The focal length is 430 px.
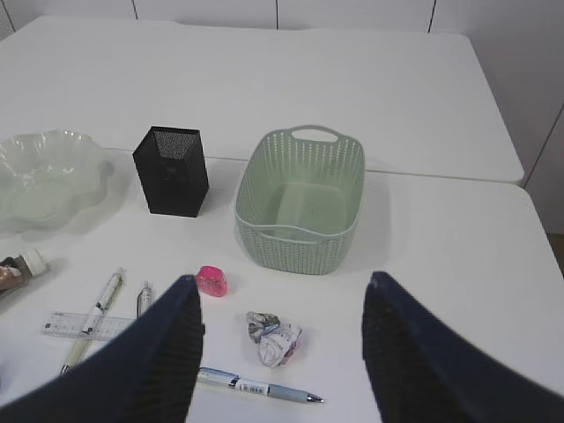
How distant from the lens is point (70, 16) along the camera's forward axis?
1276 mm

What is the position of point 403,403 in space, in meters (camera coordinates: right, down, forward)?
(0.024, 0.042, 0.089)

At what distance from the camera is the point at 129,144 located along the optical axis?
2.573 feet

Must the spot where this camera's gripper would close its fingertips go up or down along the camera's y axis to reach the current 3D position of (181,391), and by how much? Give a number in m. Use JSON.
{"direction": "down", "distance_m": 0.019}

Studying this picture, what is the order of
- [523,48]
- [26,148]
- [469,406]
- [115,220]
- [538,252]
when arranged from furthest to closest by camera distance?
[523,48]
[26,148]
[115,220]
[538,252]
[469,406]

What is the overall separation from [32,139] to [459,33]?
1.00 meters

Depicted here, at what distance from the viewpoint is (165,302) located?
0.323 ft

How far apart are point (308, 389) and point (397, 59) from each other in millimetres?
796

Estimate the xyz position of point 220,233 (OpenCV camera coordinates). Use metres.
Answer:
(-0.090, 0.054, 0.612)

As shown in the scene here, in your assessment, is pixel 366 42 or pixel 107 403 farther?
pixel 366 42

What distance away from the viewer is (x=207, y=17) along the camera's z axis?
3.967 feet

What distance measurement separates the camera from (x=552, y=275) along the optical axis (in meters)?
0.55

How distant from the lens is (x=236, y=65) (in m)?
1.01

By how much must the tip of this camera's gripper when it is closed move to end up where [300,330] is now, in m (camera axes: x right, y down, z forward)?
(0.019, 0.122, 0.350)

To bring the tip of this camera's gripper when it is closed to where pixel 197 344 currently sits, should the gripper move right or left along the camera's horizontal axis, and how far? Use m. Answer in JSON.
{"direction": "left", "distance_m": 0.021}

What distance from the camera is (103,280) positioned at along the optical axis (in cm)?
55.3

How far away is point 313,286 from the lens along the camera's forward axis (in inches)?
21.26

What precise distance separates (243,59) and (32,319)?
73.2cm

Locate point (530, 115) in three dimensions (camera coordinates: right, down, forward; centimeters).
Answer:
(70.3, -22.8, 124.2)

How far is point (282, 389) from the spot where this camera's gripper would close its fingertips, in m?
0.36

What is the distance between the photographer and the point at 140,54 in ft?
3.52

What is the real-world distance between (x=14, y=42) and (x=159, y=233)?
87.6 cm

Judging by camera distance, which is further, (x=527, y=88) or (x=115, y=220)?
(x=527, y=88)

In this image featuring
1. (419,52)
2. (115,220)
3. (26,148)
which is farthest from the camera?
(419,52)

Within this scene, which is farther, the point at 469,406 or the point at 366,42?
the point at 366,42

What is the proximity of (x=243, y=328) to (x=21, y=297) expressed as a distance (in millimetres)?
279

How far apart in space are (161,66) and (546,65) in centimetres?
97.6
